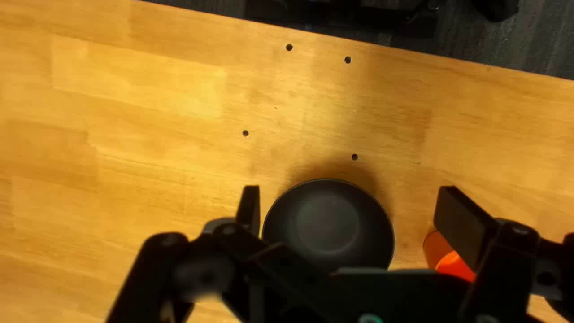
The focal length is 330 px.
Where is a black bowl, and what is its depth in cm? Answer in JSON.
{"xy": [328, 220], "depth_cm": 48.5}
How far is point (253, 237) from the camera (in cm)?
11.1
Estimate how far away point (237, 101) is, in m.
0.47
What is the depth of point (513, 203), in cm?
44.7
